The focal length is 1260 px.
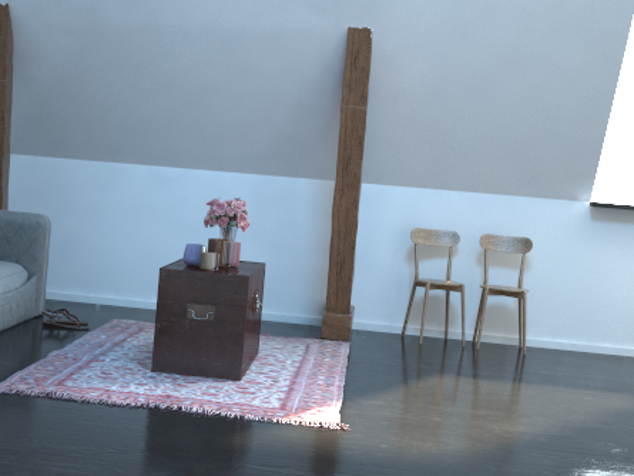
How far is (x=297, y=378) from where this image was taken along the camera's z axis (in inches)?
241

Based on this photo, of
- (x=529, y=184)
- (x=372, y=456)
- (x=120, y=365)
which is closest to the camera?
(x=372, y=456)

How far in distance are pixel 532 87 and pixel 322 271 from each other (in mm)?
1802

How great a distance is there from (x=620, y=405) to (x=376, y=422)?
62.8 inches

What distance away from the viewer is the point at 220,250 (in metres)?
6.23

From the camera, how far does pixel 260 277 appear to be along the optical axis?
652 centimetres

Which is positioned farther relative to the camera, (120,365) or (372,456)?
(120,365)

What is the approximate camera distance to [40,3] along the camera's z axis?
7.51 meters

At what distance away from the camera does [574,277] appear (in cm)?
825

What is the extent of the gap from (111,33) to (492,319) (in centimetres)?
303

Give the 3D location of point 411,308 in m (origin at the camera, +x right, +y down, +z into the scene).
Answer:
(0.59, 0.44, 8.15)

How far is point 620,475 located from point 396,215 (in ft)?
12.3

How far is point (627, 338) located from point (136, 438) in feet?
14.9

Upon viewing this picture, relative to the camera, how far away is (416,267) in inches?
319

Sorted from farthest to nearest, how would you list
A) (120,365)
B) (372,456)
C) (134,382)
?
(120,365) → (134,382) → (372,456)

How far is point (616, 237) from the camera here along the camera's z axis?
823cm

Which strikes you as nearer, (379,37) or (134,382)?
(134,382)

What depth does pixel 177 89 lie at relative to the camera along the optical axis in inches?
310

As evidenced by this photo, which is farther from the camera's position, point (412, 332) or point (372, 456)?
point (412, 332)

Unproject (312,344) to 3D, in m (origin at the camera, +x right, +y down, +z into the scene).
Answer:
(-0.03, 0.61, 7.32)

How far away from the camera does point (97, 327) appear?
23.9 ft

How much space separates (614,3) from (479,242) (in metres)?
1.82

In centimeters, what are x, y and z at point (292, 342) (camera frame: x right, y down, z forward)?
(-14, 60, 736)
